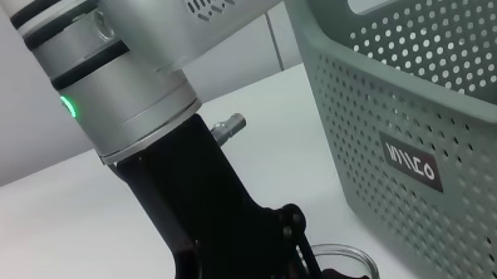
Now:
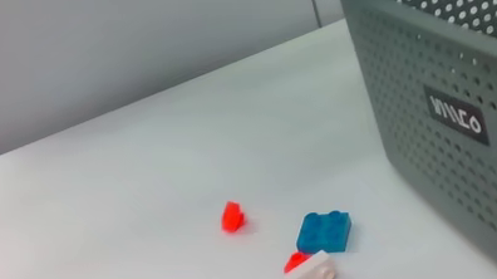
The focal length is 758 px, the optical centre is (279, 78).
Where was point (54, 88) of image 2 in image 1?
[13, 135]
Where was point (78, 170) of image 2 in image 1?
[36, 219]
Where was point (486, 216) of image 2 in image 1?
[442, 262]
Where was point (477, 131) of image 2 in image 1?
[431, 178]
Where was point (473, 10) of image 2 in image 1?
[429, 55]
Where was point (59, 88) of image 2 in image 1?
[18, 135]
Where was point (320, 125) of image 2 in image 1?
[281, 169]
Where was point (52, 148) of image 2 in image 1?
[9, 197]
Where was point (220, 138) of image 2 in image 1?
hidden
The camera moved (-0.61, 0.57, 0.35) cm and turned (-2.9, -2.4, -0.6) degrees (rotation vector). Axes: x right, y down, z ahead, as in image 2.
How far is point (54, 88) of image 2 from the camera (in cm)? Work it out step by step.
Match in image 1: (13, 135)
Lens distortion: small
Without the rotation = (13, 135) rotated by (2.9, 2.4, 0.6) degrees = (48, 93)
Shift in x = 48 − 54 = -6 px, too small to triangulate
Depth by eye ≈ 82.9 cm
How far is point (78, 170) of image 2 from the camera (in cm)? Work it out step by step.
Match in image 1: (36, 219)
Lens distortion: small
Without the rotation = (36, 219) rotated by (2.9, 2.4, 0.6) degrees = (71, 176)
Shift in x = 71 − 78 = -7 px, too small to triangulate
Depth by eye ≈ 71.7 cm
